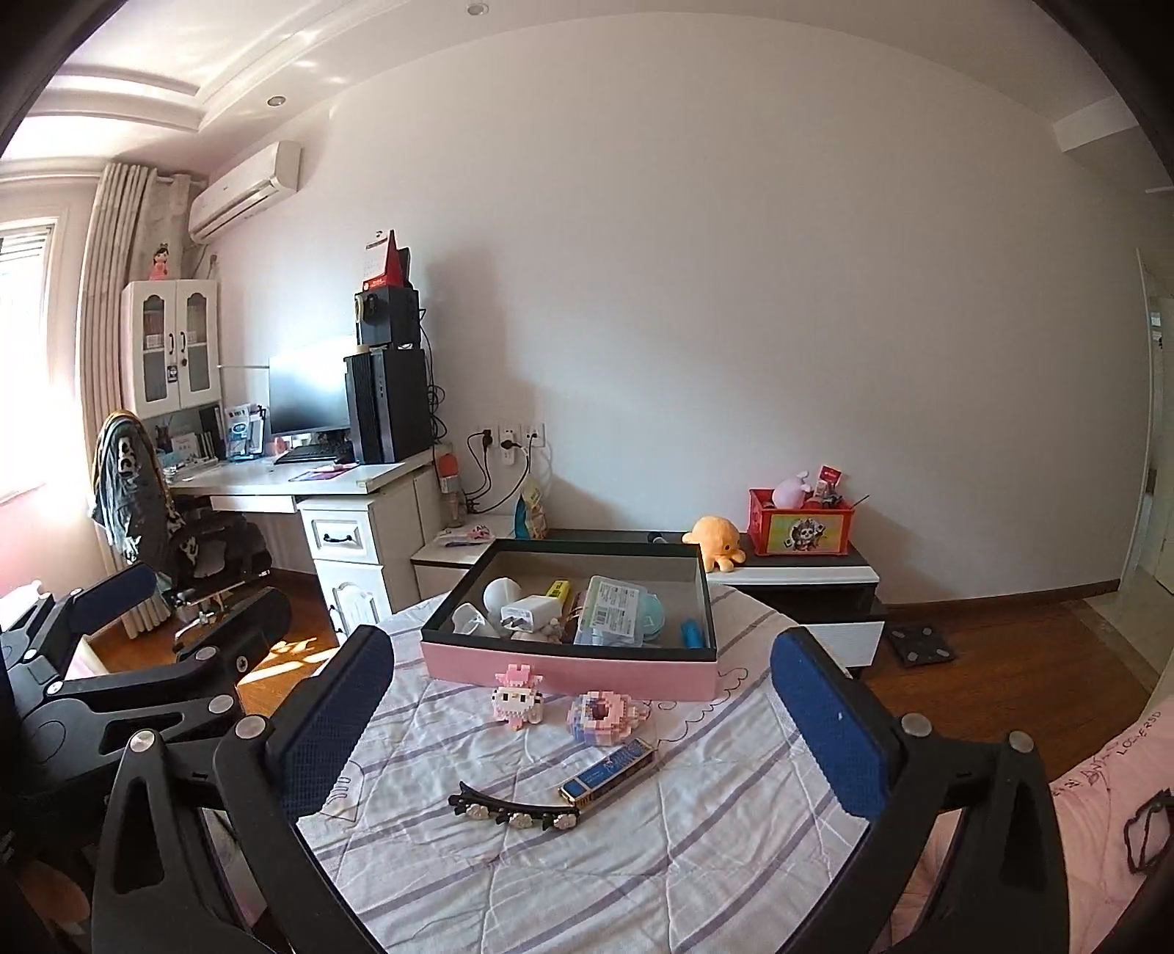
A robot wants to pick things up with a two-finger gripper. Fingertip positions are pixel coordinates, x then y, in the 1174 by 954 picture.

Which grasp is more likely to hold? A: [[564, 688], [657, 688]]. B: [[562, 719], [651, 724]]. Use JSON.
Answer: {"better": "B", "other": "misses"}

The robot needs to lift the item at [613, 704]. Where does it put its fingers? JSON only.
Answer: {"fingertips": [[563, 717], [649, 729]]}

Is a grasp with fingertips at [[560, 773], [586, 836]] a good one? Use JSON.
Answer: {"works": true}

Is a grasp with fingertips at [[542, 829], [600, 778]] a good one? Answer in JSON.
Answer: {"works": false, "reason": "finger_hits_object"}

